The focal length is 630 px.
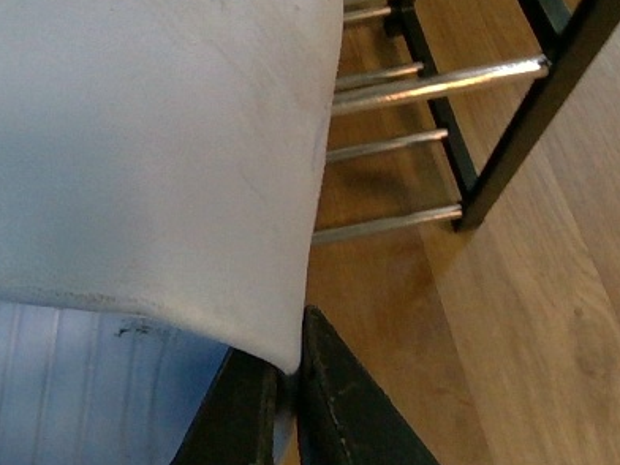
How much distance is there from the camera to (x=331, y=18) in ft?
0.35

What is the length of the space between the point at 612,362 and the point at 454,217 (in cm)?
15.0

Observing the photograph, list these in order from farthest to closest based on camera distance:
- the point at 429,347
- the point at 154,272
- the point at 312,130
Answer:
the point at 429,347
the point at 312,130
the point at 154,272

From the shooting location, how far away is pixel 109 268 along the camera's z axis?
0.230 feet

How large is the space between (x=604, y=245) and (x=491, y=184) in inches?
4.73

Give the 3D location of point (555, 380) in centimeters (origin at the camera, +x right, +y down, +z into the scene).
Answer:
(17.4, 10.4, 48.0)

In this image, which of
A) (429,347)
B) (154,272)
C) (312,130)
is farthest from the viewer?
(429,347)

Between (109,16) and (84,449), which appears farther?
(84,449)

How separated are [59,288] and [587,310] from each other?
0.49 meters

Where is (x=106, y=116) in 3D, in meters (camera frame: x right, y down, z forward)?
(-0.027, -0.015, 0.080)

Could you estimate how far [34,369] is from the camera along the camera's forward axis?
4.46 inches

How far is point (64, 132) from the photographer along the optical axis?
78 millimetres

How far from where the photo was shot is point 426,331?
1.605 ft

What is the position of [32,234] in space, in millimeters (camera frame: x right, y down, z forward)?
(-32, 0, 71)

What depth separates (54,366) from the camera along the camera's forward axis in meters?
0.12

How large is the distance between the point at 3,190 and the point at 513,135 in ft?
1.22

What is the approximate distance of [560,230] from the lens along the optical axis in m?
0.52

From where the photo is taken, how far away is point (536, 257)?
20.08 inches

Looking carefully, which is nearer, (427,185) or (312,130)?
(312,130)

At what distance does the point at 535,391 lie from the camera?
47.6cm

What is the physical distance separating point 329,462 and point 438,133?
0.47 metres

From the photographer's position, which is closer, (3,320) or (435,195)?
(3,320)

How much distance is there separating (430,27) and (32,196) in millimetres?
559
